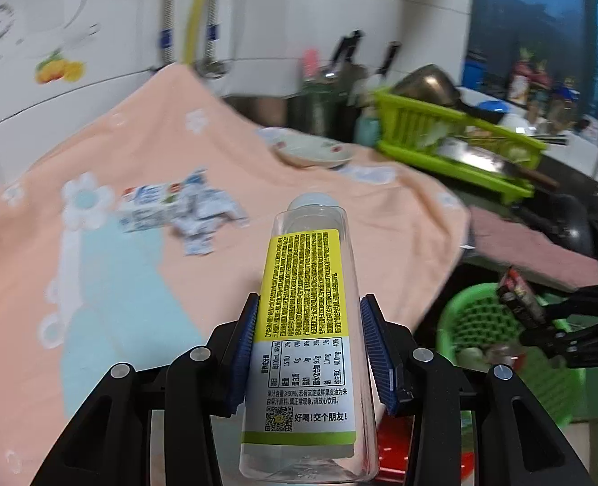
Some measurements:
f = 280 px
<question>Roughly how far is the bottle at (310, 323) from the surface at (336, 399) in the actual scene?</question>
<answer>2.9 cm</answer>
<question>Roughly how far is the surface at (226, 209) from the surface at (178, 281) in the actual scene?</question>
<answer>12.5 cm</answer>
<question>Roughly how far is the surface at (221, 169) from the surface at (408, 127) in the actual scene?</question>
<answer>38.9 cm</answer>
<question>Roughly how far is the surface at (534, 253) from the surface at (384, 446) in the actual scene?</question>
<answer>44.1 cm</answer>
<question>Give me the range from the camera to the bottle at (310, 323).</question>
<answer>9.4 cm</answer>
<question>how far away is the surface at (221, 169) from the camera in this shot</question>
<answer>47.2 cm</answer>
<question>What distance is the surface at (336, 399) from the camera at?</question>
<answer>7.2 cm</answer>
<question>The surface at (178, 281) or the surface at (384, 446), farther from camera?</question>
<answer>the surface at (384, 446)</answer>
